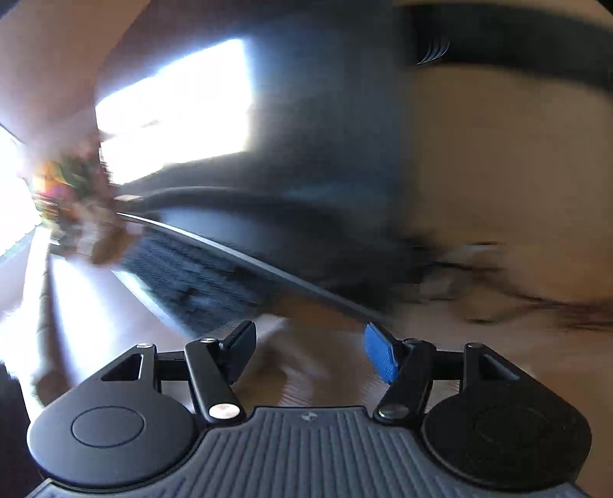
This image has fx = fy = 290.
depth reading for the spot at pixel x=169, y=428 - 4.6 cm
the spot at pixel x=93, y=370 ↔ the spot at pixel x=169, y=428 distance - 47.0 cm
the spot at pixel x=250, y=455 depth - 4.2 cm
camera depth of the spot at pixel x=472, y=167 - 29.3 cm
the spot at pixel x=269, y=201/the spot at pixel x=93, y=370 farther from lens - the spot at pixel x=93, y=370
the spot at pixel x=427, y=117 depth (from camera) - 29.8 cm
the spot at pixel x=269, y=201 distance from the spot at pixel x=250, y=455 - 22.7 cm
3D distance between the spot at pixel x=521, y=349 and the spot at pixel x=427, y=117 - 30.3 cm
